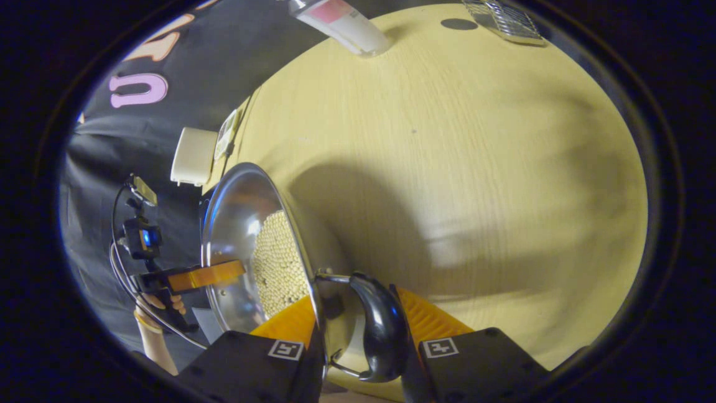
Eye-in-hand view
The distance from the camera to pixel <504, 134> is 4 inches.
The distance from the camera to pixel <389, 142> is 6 inches.
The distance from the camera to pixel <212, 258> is 9 inches.
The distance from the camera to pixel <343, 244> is 7 inches.
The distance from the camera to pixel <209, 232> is 9 inches.
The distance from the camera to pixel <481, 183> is 5 inches.
